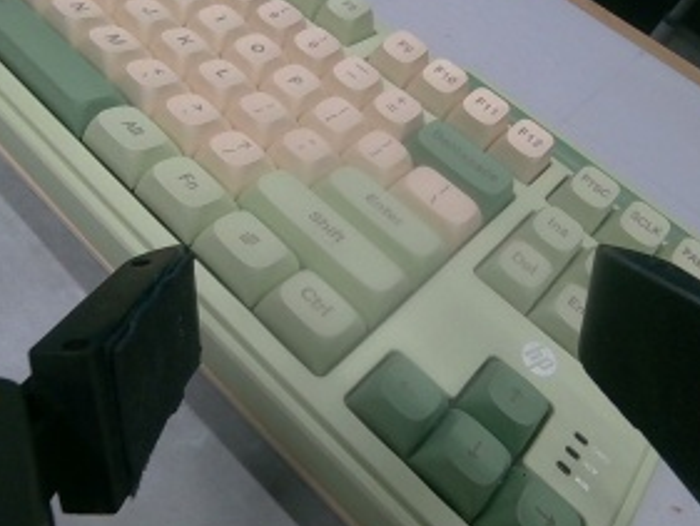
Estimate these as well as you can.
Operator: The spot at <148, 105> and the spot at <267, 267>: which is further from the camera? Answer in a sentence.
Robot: The spot at <148, 105>, it's more distant.
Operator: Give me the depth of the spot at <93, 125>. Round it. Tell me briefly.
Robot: Estimated at 15 centimetres.
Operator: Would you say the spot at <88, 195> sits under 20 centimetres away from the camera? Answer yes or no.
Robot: Yes
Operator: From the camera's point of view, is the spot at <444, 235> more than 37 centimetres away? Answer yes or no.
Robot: No
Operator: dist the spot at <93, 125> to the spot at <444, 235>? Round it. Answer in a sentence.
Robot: It comes to 10 centimetres.
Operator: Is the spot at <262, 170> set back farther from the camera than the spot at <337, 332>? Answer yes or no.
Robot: Yes
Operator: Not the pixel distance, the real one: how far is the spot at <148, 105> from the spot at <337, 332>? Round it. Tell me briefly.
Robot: Best guess: 9 centimetres.
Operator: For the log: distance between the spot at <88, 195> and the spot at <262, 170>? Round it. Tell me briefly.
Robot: Just about 5 centimetres.
